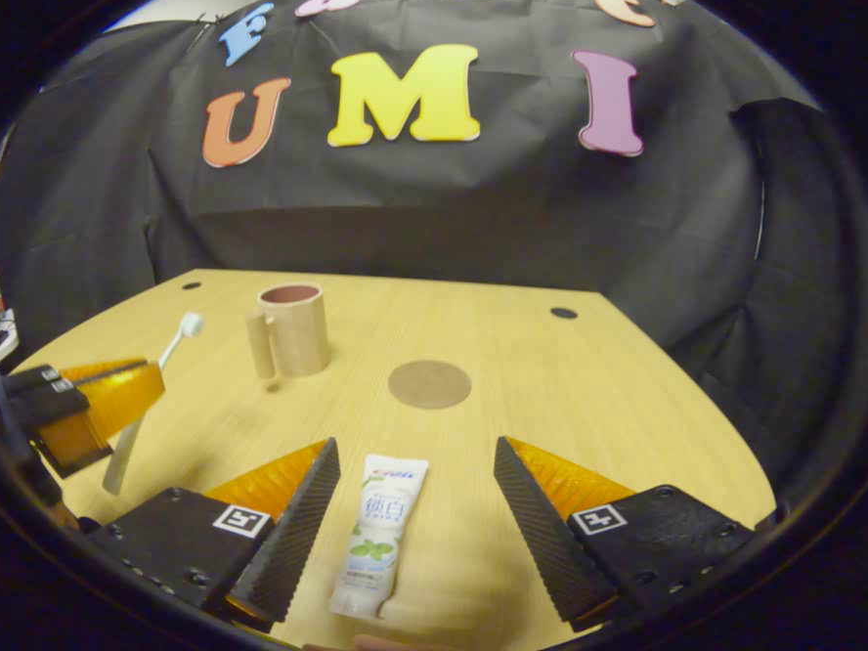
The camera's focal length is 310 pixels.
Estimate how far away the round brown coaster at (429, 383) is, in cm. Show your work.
Actual span ≈ 9.2 cm
Edge pixels: (388, 384), (471, 384)
Span in the image = 471 − 388 = 83 px
Distance from the camera = focal length × actual span ÷ span in the image = 310 × 9.2 ÷ 83 = 34.4 cm
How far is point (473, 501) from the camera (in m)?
0.186
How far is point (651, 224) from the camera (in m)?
0.521
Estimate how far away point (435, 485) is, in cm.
20.3
